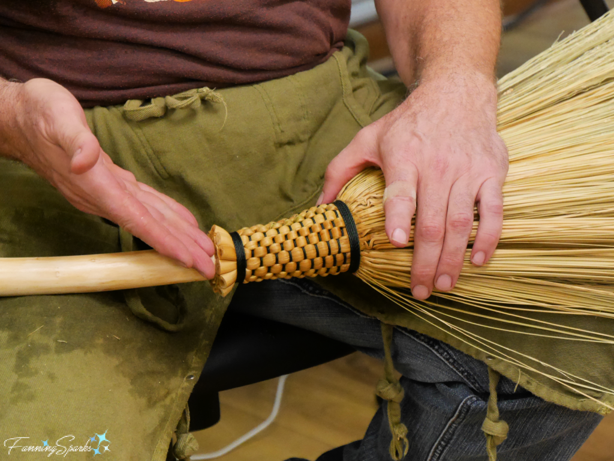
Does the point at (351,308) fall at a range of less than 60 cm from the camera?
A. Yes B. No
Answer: B
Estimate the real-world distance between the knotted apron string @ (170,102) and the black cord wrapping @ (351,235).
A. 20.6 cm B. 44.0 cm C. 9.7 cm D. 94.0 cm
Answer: A
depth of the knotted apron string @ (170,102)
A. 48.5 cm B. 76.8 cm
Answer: B
